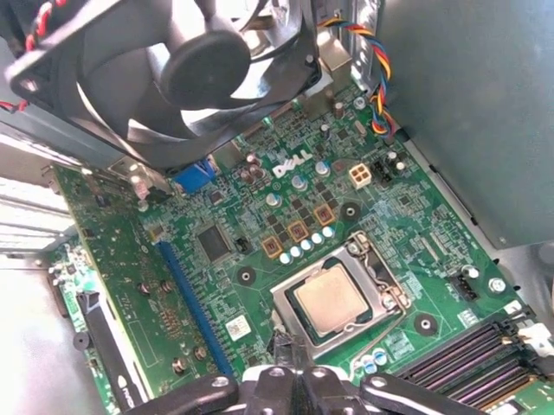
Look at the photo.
nearer the camera? the surface at x=209, y=249 or the surface at x=505, y=319
=> the surface at x=505, y=319
Determine whether the surface at x=238, y=369 is located at a distance greater than 10 cm from the camera. Yes or no?
=> yes
Distance of the motherboard located at x=286, y=233 from the lens? I need it in cm.
=> ~21.5 cm
Is the surface at x=512, y=341 less than 10 cm out from the lens? Yes or no?
=> no
